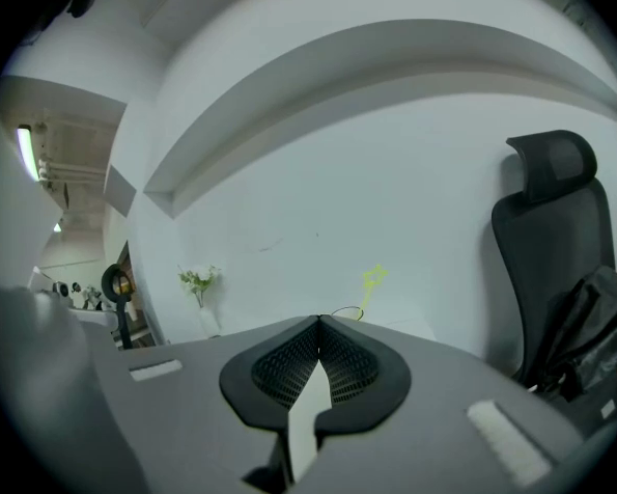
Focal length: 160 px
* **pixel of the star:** [374, 279]
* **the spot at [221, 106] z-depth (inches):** 13
